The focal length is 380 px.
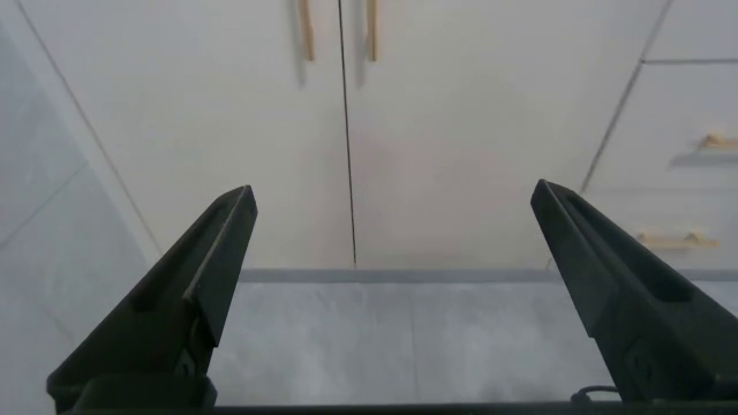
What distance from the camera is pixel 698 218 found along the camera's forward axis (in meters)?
0.704

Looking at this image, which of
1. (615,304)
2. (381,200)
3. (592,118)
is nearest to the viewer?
(615,304)

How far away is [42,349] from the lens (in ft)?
1.716

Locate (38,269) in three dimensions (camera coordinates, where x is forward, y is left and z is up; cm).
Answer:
(52.0, 46.3, -8.3)

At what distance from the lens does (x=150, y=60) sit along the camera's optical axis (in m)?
0.491

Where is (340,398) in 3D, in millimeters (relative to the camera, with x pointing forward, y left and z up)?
(735, 54, -371)

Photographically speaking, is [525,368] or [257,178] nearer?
[257,178]

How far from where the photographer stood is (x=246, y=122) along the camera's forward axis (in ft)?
1.826

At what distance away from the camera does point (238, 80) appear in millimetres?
509

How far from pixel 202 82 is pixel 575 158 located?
580mm

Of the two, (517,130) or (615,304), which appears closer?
(615,304)

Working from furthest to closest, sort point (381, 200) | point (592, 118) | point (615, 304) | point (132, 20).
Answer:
point (381, 200)
point (592, 118)
point (132, 20)
point (615, 304)

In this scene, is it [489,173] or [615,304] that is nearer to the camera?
[615,304]

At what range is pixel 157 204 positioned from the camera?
2.215 feet

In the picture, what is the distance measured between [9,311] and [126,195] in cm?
24.2

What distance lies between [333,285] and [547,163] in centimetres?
55.1

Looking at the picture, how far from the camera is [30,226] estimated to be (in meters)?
0.508

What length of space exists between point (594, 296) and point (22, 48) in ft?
2.232

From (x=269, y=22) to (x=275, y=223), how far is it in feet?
1.189

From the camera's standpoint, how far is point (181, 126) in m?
0.560

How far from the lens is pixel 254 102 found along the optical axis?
0.532 meters

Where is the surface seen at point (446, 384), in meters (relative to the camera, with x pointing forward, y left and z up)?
(0.747, -0.159, -0.350)

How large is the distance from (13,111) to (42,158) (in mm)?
69
